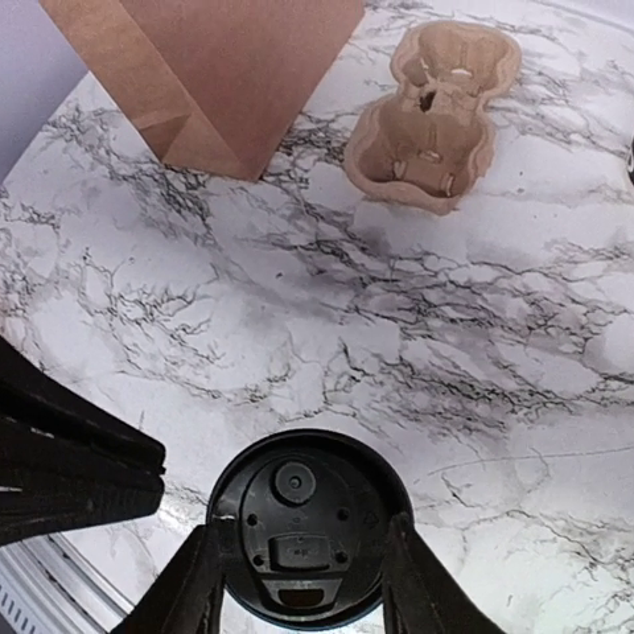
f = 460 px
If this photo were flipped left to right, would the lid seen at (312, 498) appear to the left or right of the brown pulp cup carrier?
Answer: right
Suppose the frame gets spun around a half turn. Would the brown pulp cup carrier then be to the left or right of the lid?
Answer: left
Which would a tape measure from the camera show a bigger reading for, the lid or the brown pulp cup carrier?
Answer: the brown pulp cup carrier
